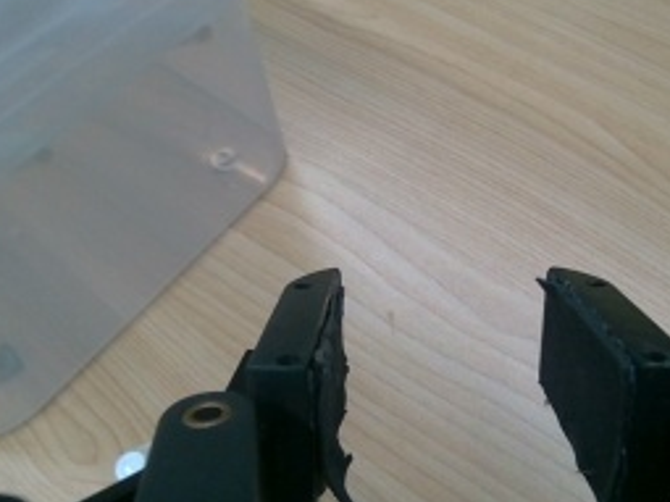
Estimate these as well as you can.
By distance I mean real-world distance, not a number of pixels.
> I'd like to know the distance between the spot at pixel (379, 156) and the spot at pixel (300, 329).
185 mm
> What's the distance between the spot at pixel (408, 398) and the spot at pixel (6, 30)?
155 mm
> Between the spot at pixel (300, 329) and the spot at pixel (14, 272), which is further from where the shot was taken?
The spot at pixel (14, 272)
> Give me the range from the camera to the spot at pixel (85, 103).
162 mm
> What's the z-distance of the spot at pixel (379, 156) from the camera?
257 mm
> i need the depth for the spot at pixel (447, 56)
285 mm
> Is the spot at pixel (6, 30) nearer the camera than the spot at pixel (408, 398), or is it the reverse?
The spot at pixel (6, 30)
